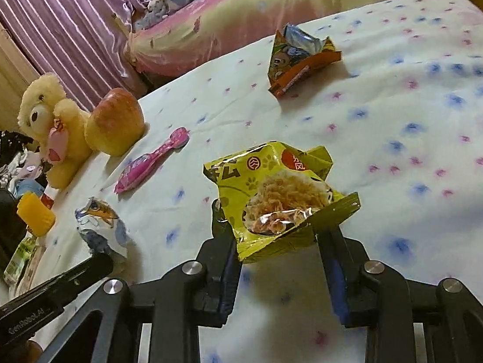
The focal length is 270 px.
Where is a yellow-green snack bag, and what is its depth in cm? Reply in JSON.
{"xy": [275, 195], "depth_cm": 10.1}
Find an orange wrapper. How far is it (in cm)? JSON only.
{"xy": [299, 55], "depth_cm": 22.3}
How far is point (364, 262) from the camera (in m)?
0.076
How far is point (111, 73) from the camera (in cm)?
205.1
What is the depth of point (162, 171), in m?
0.257
